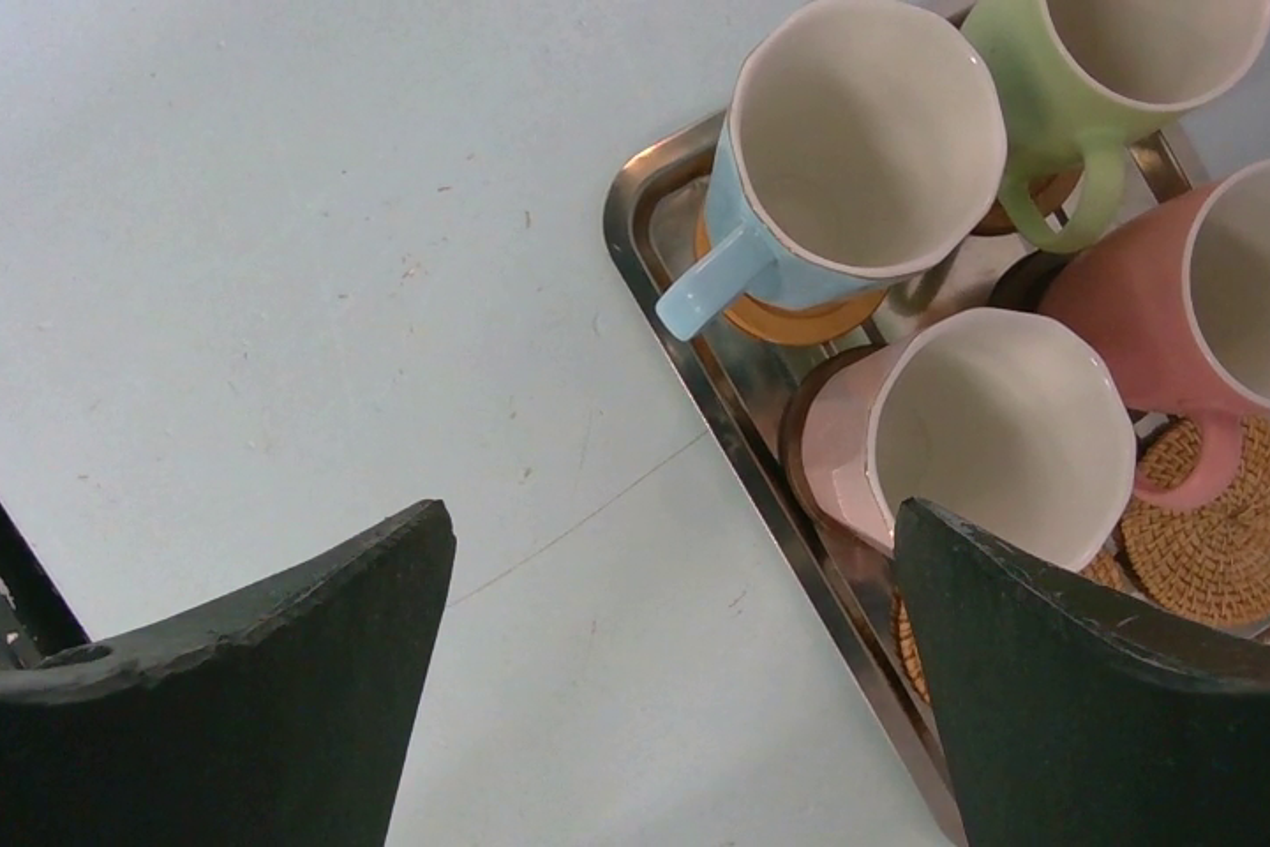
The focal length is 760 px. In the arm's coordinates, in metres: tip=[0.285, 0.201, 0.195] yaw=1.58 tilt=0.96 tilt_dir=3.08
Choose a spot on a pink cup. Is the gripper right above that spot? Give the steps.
Pink cup: pixel (1237, 300)
Going straight down, the gripper lands at: (633, 496)
Gap right in the picture ≈ 0.220 m
Gap up in the picture ≈ 0.074 m
Picture right, in the arm's axes = (cos(yaw), sin(yaw)) = (cos(1.58), sin(1.58)) = (-0.009, 1.000)
Picture up, in the arm's axes = (-sin(yaw), cos(yaw)) = (-1.000, -0.009)
Move = gap right × picture right + gap up × picture up = 0.220 × (-0.009, 1.000) + 0.074 × (-1.000, -0.009) = (-0.076, 0.219) m
Goal = tip + move = (0.285, 0.201) + (-0.076, 0.219) = (0.209, 0.420) m
Distance to move = √((-0.076)² + 0.219²) = 0.232 m
Lined up (within 0.02 m)? 0.232 ≥ 0.02, so no
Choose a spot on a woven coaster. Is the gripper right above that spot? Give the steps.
Woven coaster: pixel (1221, 560)
Going straight down, the gripper lands at: (633, 496)
Gap right in the picture ≈ 0.268 m
Gap up in the picture ≈ -0.028 m
Picture right, in the arm's axes = (cos(yaw), sin(yaw)) = (cos(1.58), sin(1.58)) = (-0.009, 1.000)
Picture up, in the arm's axes = (-sin(yaw), cos(yaw)) = (-1.000, -0.009)
Move = gap right × picture right + gap up × picture up = 0.268 × (-0.009, 1.000) + (-0.028) × (-1.000, -0.009) = (0.026, 0.268) m
Goal = tip + move = (0.285, 0.201) + (0.026, 0.268) = (0.311, 0.469) m
Distance to move = √(0.026² + 0.268²) = 0.269 m
Lined up (within 0.02 m)? 0.269 ≥ 0.02, so no
